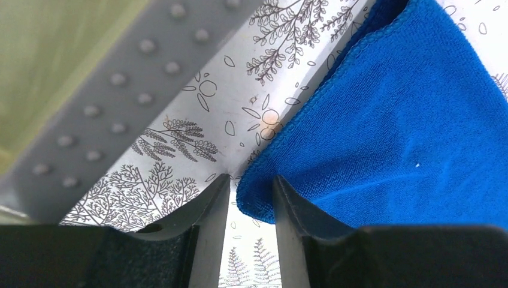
the royal blue towel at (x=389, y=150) side relative to gripper (left/right):
right
gripper advance needed to reach the royal blue towel (millimetres):
23
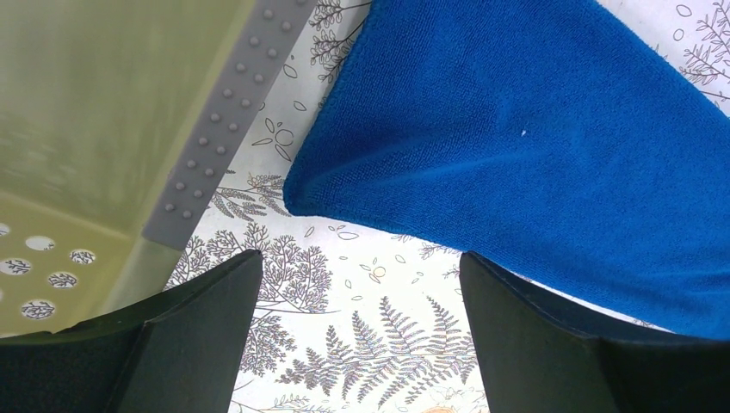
the royal blue towel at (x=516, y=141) side relative to gripper (left/right):
right
gripper advance needed to reach the royal blue towel (millimetres):
73
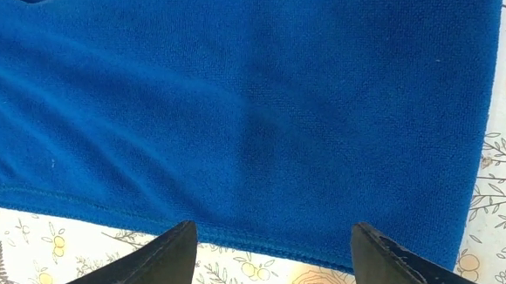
gripper advance needed to reach the blue towel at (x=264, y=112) (millimetres):
83
